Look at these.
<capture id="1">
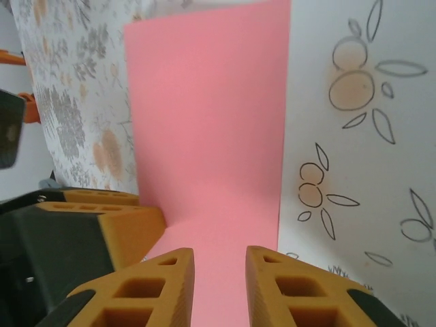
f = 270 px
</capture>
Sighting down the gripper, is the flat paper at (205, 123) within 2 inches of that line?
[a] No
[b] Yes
[b]
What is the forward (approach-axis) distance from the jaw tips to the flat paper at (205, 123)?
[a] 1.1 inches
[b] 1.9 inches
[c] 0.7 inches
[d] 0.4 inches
[b]
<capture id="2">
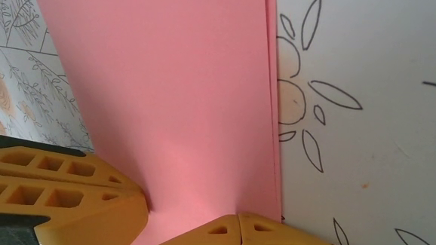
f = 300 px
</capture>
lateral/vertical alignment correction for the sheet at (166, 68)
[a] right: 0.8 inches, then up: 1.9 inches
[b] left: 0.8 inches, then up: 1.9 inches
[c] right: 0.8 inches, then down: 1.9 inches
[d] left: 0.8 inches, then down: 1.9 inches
[b]
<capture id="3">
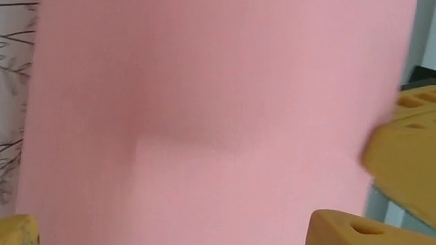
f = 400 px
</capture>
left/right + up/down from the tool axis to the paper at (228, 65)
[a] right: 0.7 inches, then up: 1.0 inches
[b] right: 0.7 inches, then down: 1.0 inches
[a]
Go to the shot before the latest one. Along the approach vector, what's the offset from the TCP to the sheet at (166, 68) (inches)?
0.4 inches
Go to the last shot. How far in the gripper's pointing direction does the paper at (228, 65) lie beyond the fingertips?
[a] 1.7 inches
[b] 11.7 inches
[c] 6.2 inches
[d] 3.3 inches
[a]
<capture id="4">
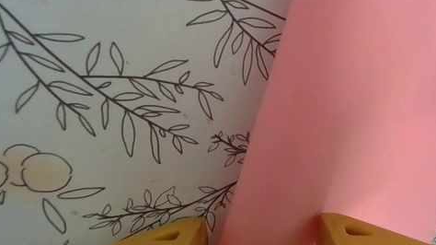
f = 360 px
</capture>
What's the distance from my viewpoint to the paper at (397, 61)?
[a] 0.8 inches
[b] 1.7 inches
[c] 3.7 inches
[c]
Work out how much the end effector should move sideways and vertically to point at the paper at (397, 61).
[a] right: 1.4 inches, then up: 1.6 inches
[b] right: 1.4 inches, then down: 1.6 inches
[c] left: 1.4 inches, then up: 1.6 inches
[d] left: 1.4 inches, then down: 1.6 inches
[a]
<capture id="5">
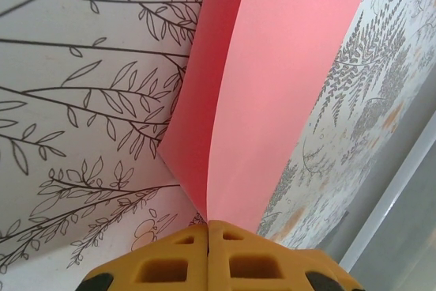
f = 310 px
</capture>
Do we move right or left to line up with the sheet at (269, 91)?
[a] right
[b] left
[a]
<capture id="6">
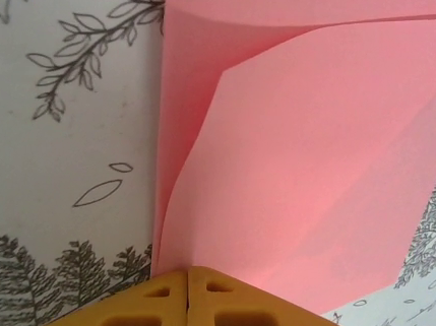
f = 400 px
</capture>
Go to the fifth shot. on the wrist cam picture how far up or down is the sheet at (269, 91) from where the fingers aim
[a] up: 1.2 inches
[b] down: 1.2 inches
[a]
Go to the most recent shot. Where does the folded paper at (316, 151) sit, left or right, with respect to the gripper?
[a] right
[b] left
[a]
